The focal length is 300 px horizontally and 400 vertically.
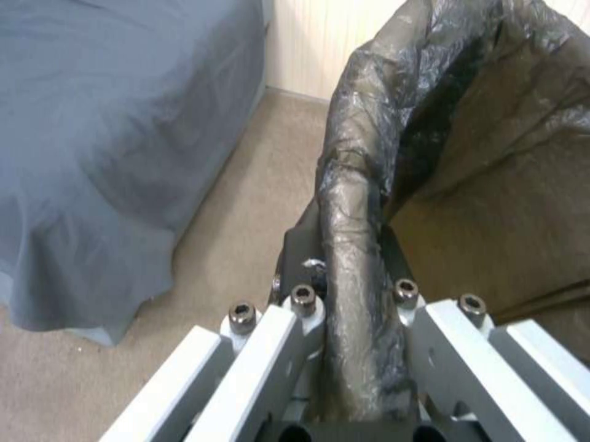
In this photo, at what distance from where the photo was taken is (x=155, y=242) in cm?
43.9

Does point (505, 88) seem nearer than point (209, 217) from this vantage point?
Yes

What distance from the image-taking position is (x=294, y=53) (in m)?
0.965

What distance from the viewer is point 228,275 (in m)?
0.627

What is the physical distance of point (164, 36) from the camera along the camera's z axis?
52.6 cm

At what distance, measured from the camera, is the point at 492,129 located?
19.1 cm

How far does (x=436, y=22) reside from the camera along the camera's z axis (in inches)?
5.63

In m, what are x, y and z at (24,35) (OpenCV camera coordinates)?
(-0.451, -0.236, 0.494)

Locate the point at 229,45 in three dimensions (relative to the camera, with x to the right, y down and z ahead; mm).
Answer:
(-141, -284, 630)

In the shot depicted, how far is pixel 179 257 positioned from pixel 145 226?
0.222 metres

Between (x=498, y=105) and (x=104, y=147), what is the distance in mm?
410

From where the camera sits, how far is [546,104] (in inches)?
7.19

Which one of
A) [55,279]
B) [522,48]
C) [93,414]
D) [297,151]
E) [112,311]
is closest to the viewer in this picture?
[522,48]

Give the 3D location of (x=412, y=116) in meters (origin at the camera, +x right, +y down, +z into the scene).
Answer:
(0.056, -0.040, 0.148)

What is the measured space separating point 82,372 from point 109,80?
0.363 meters

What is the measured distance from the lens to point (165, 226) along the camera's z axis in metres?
0.491

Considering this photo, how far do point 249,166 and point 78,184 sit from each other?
1.662 feet

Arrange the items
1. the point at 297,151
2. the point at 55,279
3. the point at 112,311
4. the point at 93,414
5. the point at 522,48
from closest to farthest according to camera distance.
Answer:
the point at 522,48 < the point at 55,279 < the point at 112,311 < the point at 93,414 < the point at 297,151

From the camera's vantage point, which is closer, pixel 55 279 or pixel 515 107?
pixel 515 107

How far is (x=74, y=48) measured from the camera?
479 mm

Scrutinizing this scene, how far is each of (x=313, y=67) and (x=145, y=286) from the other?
2.485ft

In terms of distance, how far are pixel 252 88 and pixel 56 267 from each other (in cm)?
55.6

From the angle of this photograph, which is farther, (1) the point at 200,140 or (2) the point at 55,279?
(1) the point at 200,140
